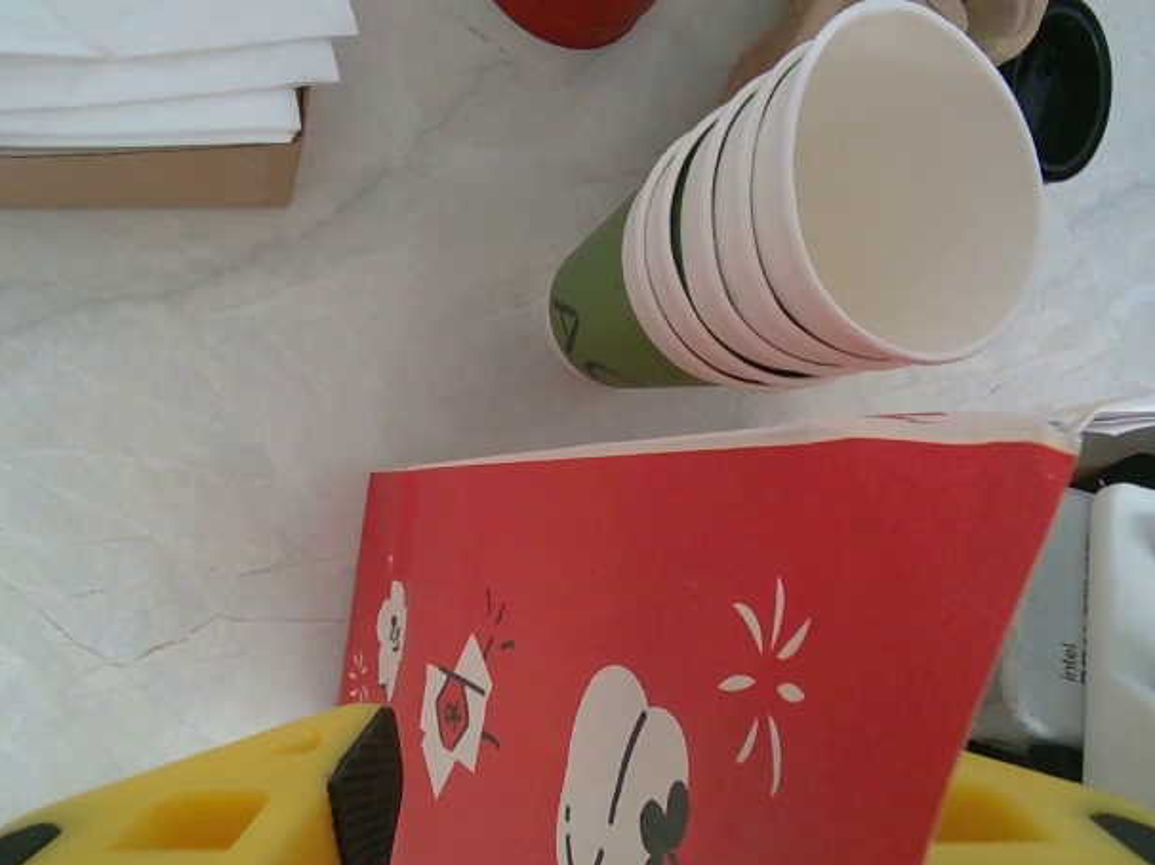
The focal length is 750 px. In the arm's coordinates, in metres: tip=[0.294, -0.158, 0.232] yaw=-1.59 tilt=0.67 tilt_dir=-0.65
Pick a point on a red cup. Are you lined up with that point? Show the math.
Red cup: at (599, 27)
Going straight down, the gripper lands at: (331, 586)
Offset right in the image ~ 0.103 m
Offset up in the image ~ 0.238 m
Image right, in the arm's axes = (cos(yaw), sin(yaw)) = (cos(-1.59), sin(-1.59)) = (-0.019, -1.000)
Image up, in the arm's axes = (-sin(yaw), cos(yaw)) = (1.000, -0.019)
Move = offset right * image right + offset up * image up = 0.103 * (-0.019, -1.000) + 0.238 * (1.000, -0.019) = (0.236, -0.108) m
New position = tip + move = (0.294, -0.158) + (0.236, -0.108) = (0.530, -0.266) m
Distance to move = sqrt(0.236**2 + (-0.108)**2) = 0.260 m
Lined up (within 0.02 m)? 0.260 >= 0.02, so no
